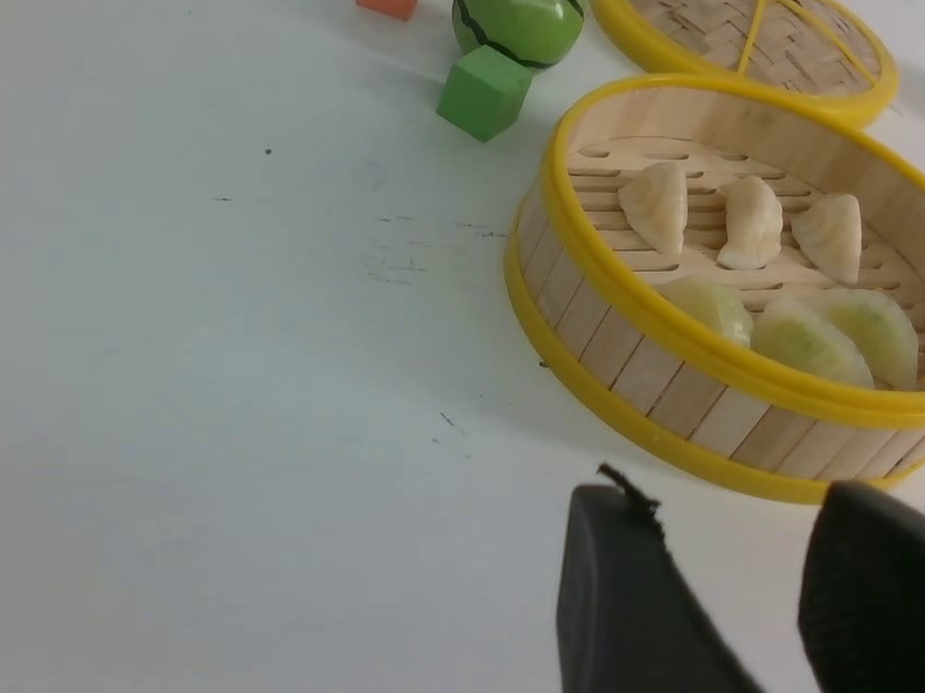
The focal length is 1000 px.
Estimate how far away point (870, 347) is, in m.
0.449
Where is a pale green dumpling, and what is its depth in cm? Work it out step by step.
Position in the image: (700, 295)
Opposite edges: (674, 280), (751, 327)
Size in the image = sqrt((751 - 674)^2 + (327 - 280)^2) = 90 px
Physical size: about 3.8 cm
Distance = focal length * physical size / size in the image = 1000 * 3.8 / 90 = 42.2 cm
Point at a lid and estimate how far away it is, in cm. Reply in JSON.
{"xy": [694, 3], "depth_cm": 69.2}
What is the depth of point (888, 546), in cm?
10.1
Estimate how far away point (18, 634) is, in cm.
31.8
